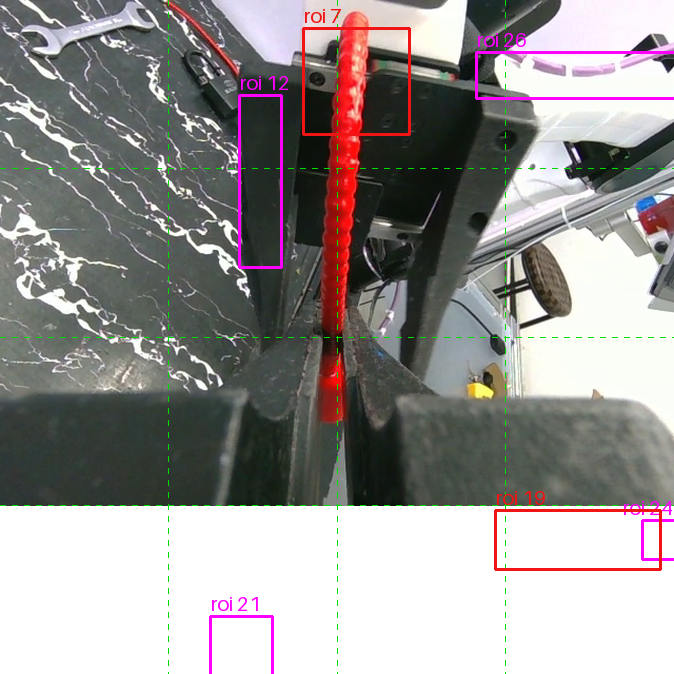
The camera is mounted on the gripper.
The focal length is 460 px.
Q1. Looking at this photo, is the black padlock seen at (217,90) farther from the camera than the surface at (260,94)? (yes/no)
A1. yes

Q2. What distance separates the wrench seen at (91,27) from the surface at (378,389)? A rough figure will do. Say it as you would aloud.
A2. twenty-three inches

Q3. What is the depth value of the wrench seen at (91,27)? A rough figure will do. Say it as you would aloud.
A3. twenty inches

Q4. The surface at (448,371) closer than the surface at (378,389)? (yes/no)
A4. no

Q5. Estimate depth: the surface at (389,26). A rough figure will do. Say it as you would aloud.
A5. six inches

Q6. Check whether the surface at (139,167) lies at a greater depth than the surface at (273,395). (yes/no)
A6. yes

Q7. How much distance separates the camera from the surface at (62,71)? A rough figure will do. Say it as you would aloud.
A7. eighteen inches

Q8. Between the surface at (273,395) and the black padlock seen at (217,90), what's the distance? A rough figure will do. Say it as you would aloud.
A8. twenty-three inches

